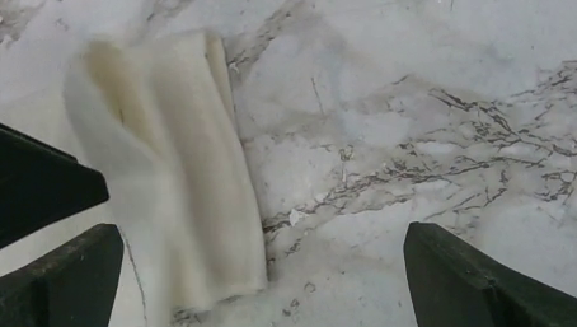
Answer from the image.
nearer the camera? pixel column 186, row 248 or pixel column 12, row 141 Pixel column 12, row 141
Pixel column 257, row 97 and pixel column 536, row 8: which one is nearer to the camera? Pixel column 536, row 8
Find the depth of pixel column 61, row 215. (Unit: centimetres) 22.6 cm
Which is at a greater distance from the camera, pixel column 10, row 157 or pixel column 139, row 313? Pixel column 139, row 313
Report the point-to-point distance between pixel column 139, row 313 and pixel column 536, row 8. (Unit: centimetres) 26.7 cm
